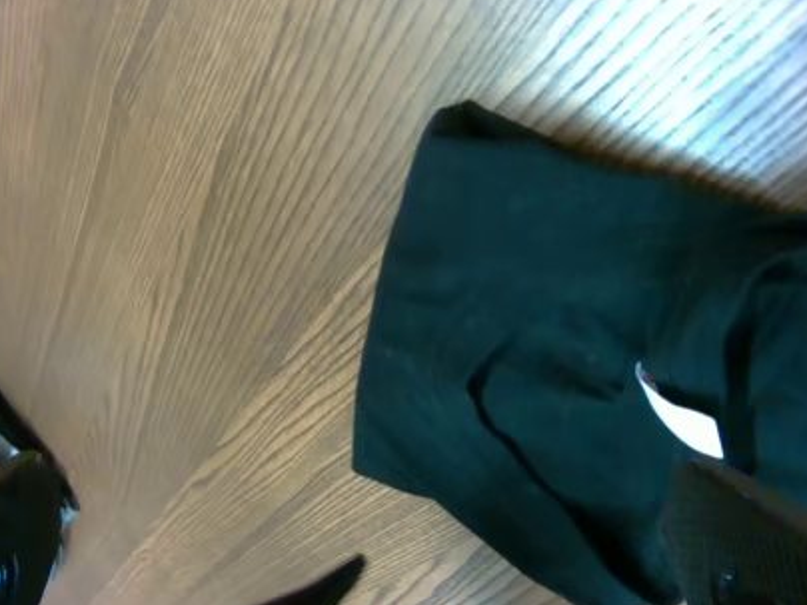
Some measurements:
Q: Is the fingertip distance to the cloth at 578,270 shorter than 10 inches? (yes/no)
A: Yes
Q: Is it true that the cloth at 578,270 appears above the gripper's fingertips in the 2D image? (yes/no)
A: Yes
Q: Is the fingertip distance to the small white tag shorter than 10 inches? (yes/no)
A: Yes
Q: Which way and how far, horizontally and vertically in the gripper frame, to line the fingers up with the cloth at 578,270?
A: Right by 3.3 inches / down by 1.6 inches
